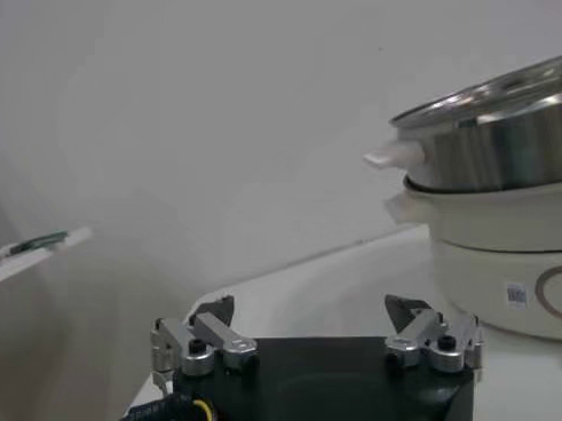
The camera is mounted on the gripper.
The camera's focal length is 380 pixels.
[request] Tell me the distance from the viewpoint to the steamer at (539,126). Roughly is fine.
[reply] 10 in
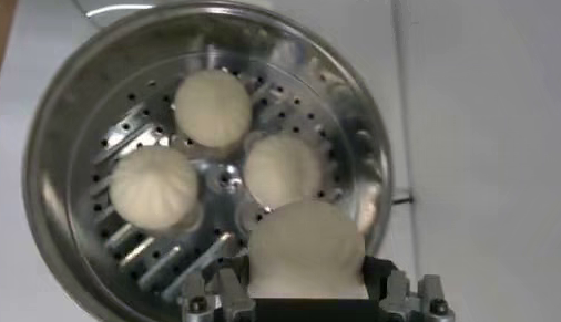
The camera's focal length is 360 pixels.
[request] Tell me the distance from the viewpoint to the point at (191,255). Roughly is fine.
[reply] 13 in
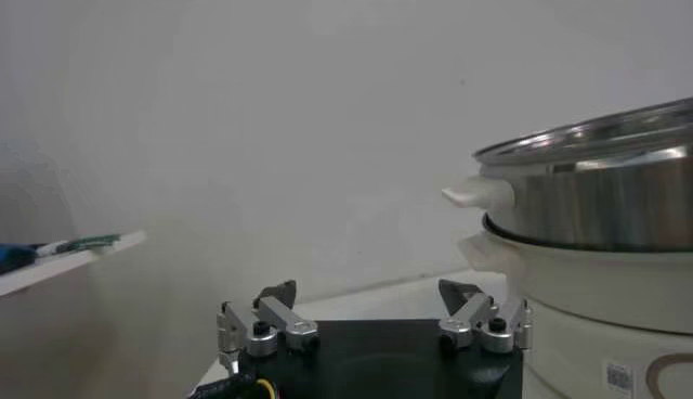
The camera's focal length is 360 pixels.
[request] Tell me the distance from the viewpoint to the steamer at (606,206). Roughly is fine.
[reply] 9 in
